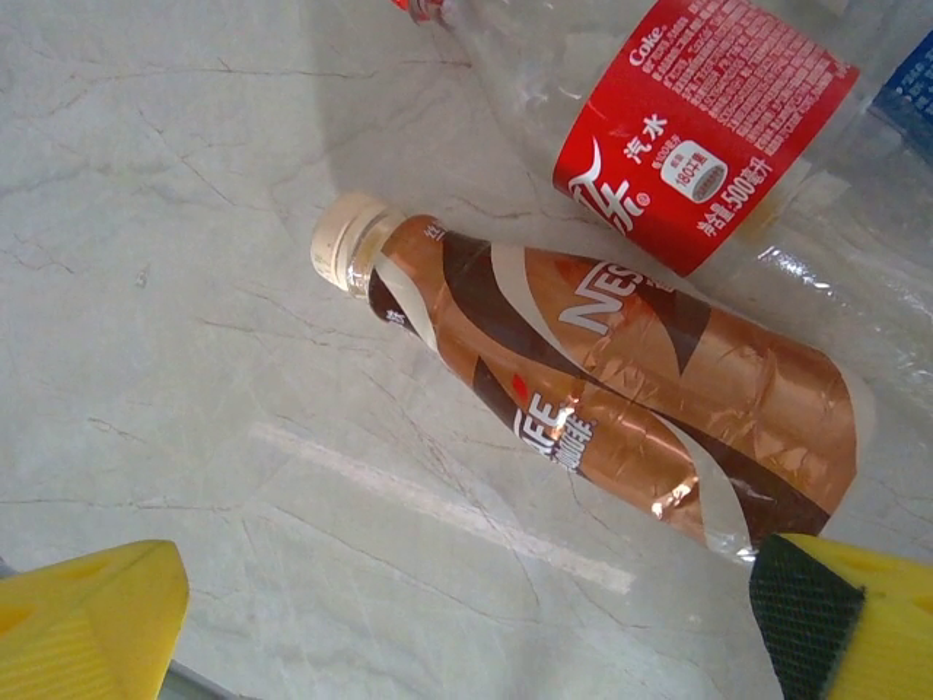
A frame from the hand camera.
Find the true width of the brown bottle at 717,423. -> About 0.055 meters across.
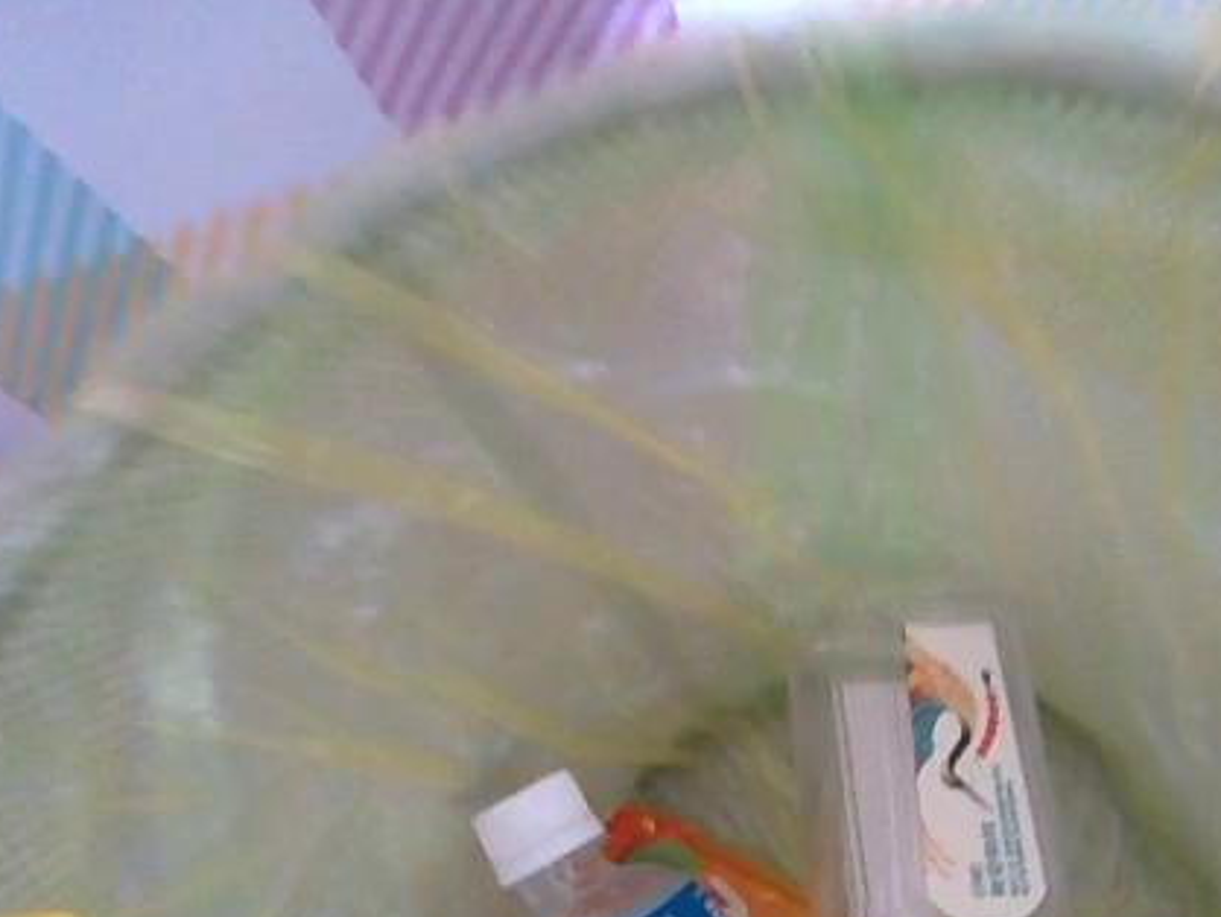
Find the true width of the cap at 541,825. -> About 0.021 meters across.
